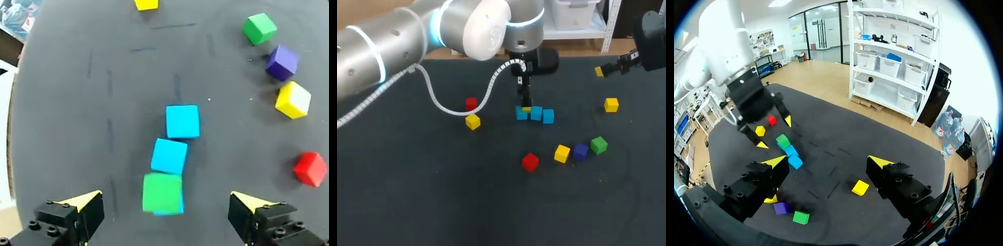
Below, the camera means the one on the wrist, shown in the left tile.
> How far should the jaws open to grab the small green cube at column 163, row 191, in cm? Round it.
3
